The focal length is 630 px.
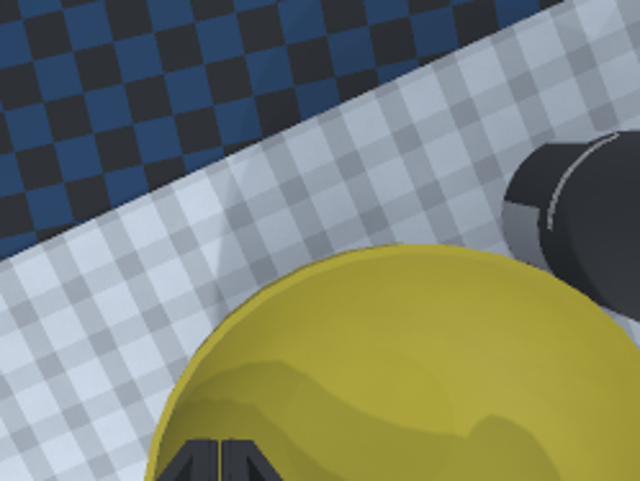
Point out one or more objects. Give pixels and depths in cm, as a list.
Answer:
- bowl [451,453]: 29.5 cm

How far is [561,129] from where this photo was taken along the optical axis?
28.5 cm

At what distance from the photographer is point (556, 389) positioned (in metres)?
0.275

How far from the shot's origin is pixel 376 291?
10.42 inches

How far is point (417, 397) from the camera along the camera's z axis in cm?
28.8

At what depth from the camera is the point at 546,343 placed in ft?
0.870
